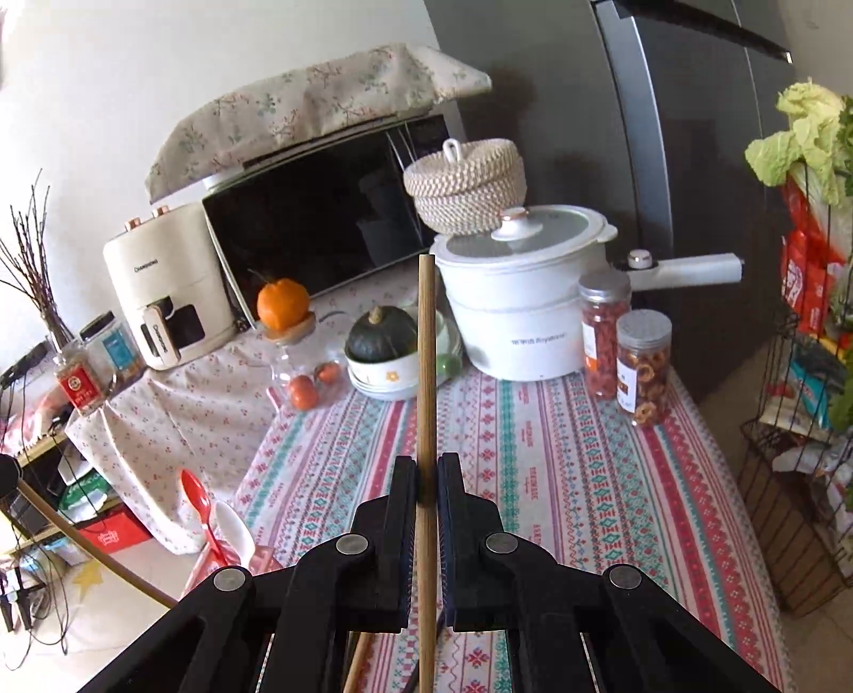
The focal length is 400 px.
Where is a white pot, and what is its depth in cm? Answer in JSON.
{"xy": [511, 280], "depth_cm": 42.5}
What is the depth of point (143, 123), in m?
0.649
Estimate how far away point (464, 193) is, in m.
0.476
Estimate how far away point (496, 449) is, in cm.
44.1
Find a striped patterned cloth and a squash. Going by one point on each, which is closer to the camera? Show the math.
Striped patterned cloth: pixel (602, 492), depth ≈ 34.8 cm
Squash: pixel (383, 335), depth ≈ 53.9 cm
Comparison: 34.8 < 53.9
Closer to the camera: striped patterned cloth
